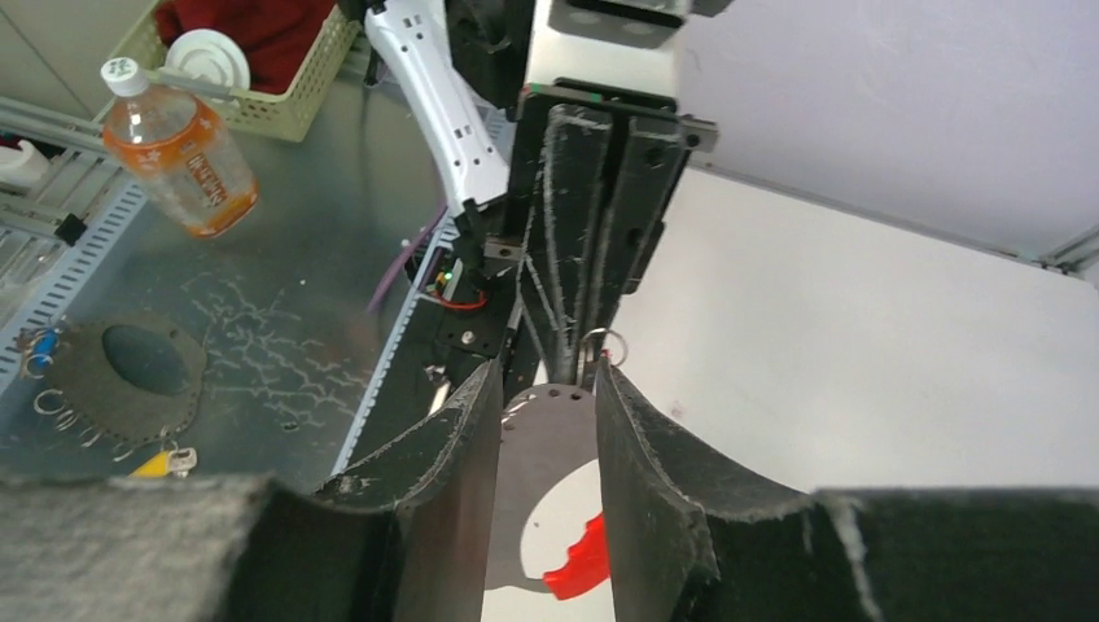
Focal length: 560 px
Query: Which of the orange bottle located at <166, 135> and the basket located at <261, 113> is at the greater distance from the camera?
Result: basket
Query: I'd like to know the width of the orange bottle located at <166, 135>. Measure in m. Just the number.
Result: 0.092
